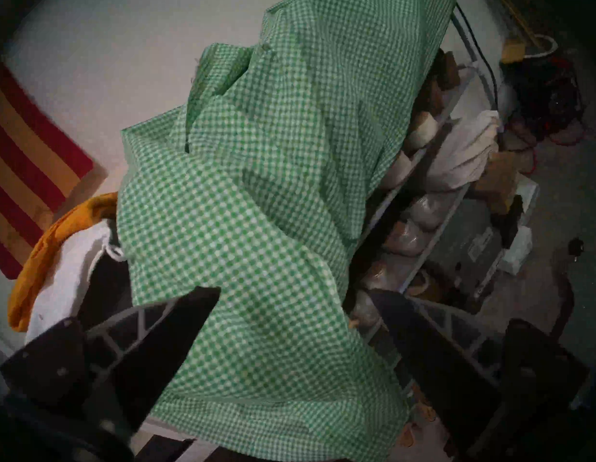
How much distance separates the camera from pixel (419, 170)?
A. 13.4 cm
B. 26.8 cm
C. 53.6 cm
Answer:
C.
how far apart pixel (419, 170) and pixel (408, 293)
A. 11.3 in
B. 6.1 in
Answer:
A.
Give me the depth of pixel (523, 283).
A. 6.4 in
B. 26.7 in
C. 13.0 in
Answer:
B.
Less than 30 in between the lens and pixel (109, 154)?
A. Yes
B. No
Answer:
A.
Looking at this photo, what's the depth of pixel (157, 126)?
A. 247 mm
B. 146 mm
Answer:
A.
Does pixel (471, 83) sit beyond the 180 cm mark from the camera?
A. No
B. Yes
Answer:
A.
